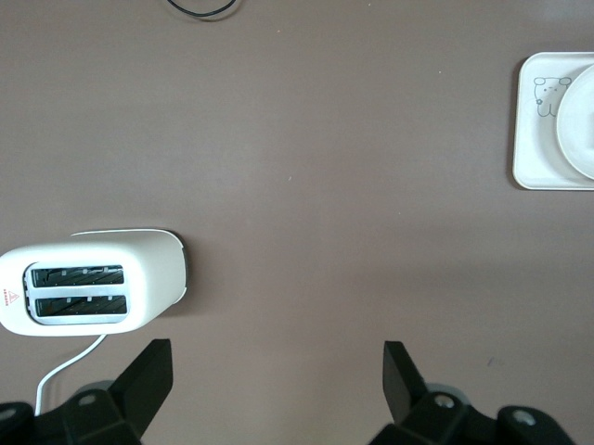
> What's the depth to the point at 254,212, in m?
Approximately 0.622m
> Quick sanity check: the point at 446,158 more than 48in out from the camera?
Nope
